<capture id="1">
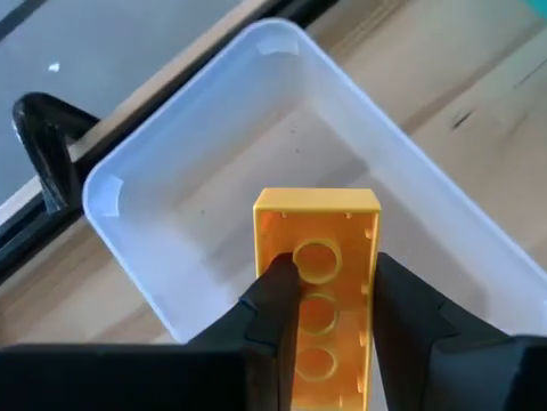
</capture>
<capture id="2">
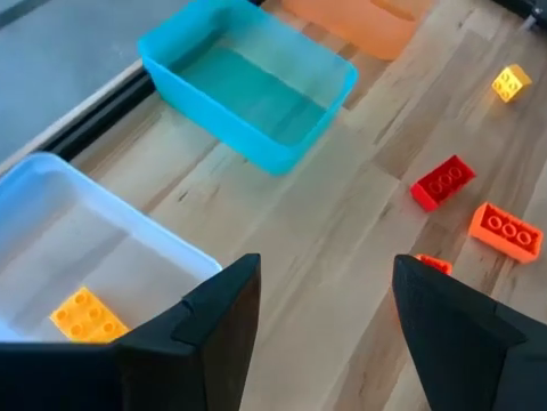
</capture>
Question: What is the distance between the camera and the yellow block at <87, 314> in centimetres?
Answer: 29.0

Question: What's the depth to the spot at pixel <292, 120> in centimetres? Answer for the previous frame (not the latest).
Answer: 22.4

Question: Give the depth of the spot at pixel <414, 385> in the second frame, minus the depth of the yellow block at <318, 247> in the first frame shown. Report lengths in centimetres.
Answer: 21.3

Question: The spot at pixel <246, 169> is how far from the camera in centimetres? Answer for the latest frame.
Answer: 38.4

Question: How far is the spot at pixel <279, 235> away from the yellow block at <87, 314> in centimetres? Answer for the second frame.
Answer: 17.1

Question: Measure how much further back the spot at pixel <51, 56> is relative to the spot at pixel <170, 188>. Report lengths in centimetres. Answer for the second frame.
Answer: 113.1

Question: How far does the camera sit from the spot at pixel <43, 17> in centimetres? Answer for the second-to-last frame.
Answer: 131.1

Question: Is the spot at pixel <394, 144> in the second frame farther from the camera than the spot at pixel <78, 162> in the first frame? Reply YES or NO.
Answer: YES

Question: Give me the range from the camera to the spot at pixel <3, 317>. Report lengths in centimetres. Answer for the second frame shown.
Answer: 30.7

